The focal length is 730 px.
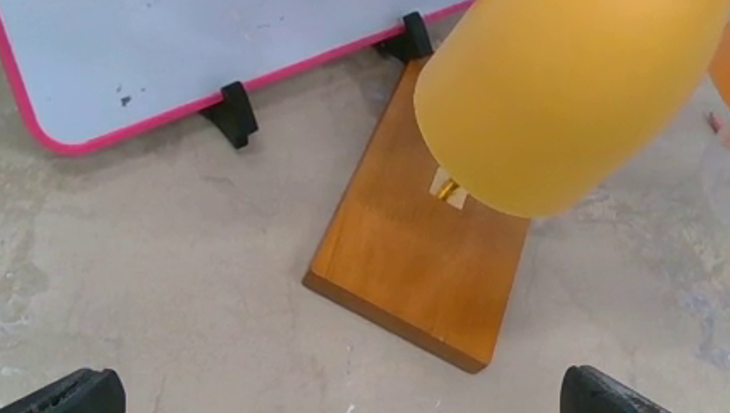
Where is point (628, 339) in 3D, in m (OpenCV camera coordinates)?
(0.184, 0.093, 0.500)

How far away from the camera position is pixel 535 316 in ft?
1.570

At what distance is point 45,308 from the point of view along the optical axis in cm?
36.6

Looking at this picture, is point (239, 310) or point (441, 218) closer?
point (239, 310)

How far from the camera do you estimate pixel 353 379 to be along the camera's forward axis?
409mm

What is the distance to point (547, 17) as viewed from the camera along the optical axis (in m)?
0.221

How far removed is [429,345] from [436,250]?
6.0 centimetres

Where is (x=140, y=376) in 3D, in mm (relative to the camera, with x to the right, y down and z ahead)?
(-114, 87, 367)

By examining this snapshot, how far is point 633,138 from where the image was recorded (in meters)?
0.236

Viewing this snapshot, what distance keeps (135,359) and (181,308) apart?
0.121ft

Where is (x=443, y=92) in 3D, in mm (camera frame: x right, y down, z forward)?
(27, -39, 259)

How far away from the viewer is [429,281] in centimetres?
43.8

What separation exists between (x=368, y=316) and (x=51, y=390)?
31.2 centimetres

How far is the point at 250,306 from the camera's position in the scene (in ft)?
1.338

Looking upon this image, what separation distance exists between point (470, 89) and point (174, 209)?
0.751 feet

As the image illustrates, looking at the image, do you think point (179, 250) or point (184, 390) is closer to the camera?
point (184, 390)

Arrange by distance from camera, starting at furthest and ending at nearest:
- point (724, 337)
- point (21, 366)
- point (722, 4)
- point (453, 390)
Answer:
point (724, 337) > point (453, 390) > point (21, 366) > point (722, 4)

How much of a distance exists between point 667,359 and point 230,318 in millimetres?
309

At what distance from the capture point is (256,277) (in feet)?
1.371

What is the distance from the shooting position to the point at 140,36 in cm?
39.4

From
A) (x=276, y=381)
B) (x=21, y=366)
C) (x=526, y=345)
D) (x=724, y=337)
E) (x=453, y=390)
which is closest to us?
(x=21, y=366)

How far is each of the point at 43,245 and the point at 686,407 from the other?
42.1cm

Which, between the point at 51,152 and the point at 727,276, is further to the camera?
the point at 727,276
